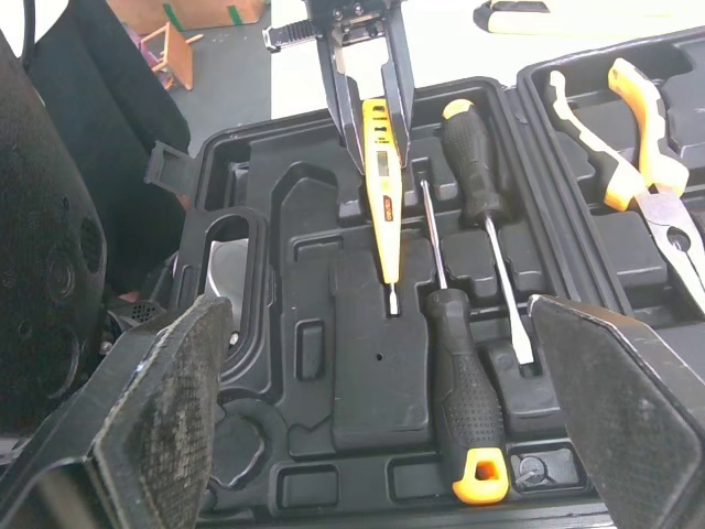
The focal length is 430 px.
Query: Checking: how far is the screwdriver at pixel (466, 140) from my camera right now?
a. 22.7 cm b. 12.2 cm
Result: a
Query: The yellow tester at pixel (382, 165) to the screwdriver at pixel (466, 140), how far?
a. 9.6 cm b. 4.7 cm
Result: b
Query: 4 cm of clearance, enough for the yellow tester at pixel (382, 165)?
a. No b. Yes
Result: b
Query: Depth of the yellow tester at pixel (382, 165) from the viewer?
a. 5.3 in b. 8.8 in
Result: b
